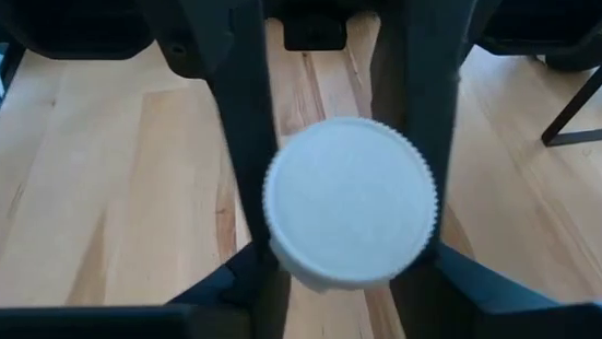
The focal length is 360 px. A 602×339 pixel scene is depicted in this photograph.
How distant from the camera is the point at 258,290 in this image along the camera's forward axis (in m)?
0.06

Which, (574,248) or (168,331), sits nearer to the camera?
(168,331)

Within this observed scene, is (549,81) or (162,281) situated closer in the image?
(162,281)

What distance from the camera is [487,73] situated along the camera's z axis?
365 mm

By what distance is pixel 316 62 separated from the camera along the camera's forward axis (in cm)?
37.9

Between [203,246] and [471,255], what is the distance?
201 mm

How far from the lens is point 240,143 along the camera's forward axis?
0.270ft

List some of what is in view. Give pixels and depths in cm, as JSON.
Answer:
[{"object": "round white cap", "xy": [351, 201], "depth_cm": 6.1}]

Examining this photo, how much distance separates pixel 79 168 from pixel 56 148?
0.120 ft

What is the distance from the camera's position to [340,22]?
0.328 feet

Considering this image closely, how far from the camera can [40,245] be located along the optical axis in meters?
0.27

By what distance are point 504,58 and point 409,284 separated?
1.250 ft

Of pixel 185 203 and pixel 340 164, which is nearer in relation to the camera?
pixel 340 164

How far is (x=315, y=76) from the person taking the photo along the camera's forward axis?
0.37 meters

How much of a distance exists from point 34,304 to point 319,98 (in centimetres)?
28.1

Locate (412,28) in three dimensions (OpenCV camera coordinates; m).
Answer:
(0.022, -0.027, 0.068)

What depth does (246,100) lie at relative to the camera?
83 millimetres

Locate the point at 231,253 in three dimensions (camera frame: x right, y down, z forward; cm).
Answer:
(-5.2, 6.2, 26.6)
